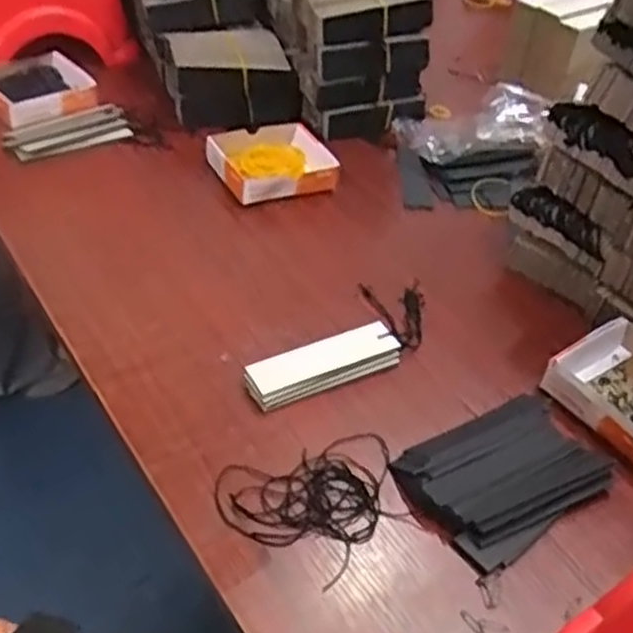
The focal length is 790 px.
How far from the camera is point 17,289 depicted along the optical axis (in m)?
1.208

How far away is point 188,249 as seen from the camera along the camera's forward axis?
76.4 cm

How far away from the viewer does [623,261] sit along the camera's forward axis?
0.703m

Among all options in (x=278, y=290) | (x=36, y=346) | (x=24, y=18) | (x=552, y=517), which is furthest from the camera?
(x=36, y=346)

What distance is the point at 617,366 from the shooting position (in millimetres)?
681

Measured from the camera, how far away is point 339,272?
75.8 cm

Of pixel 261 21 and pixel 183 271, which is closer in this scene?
pixel 183 271

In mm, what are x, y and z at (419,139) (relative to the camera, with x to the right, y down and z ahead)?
(120, -206, 937)

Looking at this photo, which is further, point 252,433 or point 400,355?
point 400,355

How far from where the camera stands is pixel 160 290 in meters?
0.712

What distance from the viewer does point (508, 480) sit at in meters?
0.554

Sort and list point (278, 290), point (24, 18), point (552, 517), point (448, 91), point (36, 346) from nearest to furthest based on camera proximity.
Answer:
point (552, 517), point (278, 290), point (24, 18), point (448, 91), point (36, 346)

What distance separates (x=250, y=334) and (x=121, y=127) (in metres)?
0.348

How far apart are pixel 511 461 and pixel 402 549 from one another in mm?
107

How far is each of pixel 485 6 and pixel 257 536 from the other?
1080 millimetres

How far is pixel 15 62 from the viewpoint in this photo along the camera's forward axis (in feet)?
3.004

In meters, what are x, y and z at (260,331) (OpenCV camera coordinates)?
(-0.048, 0.013, 0.670)

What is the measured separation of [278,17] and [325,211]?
0.961 ft

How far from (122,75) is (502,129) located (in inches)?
19.08

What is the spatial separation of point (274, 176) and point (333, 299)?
0.535 feet

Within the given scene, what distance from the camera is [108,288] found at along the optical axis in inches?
27.41

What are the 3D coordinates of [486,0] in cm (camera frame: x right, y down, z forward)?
(27.8, -51.7, 133.3)
